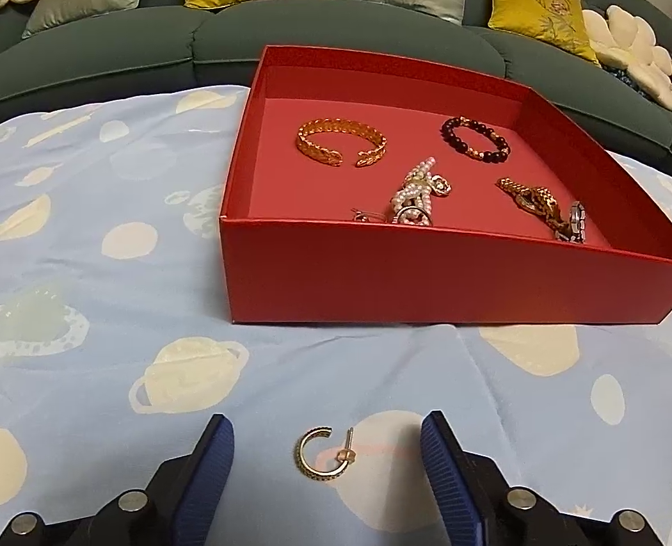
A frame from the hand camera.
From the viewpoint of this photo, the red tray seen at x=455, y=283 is 14.1cm away.
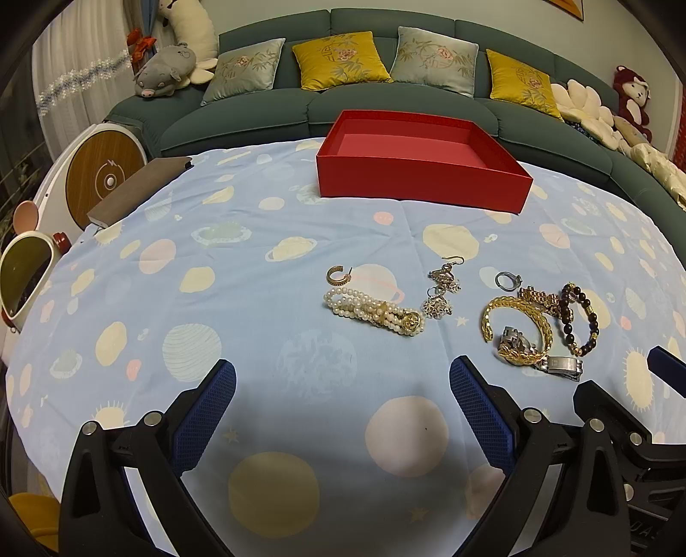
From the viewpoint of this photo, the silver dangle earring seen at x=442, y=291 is 19.2cm away.
